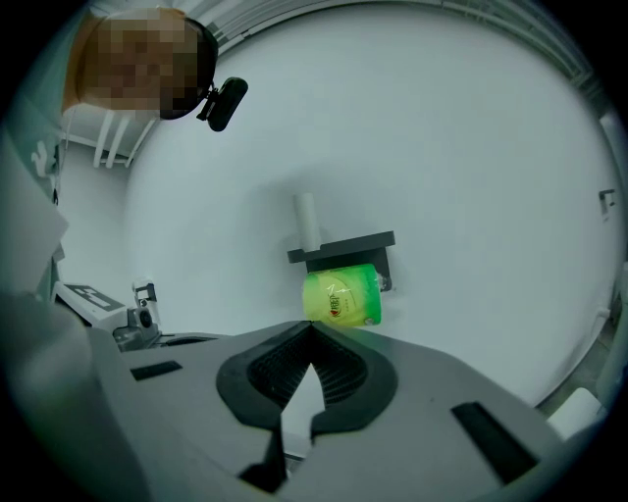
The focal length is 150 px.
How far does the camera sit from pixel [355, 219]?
0.290 meters.
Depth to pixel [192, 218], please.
0.403 meters.
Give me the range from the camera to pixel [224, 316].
0.366 meters.
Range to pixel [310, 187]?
0.308 meters.
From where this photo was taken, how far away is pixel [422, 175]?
0.244 meters.
